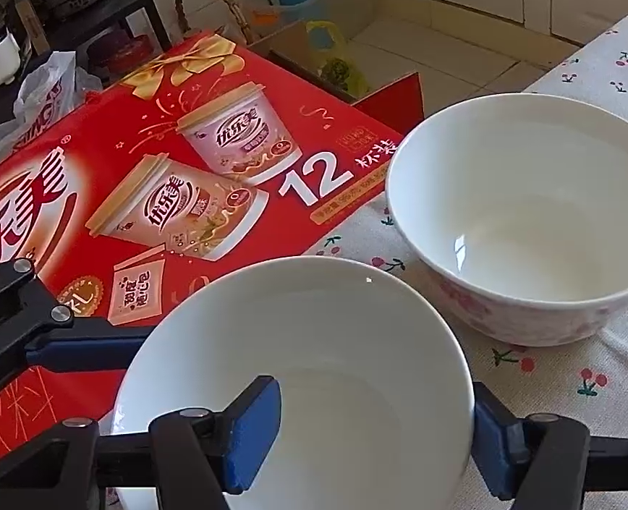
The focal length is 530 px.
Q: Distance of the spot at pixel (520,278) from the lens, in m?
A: around 0.216 metres
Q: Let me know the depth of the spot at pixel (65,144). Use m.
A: around 0.440 metres
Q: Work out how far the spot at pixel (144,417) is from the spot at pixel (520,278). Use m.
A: around 0.157 metres
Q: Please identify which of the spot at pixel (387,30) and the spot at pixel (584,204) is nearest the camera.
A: the spot at pixel (584,204)
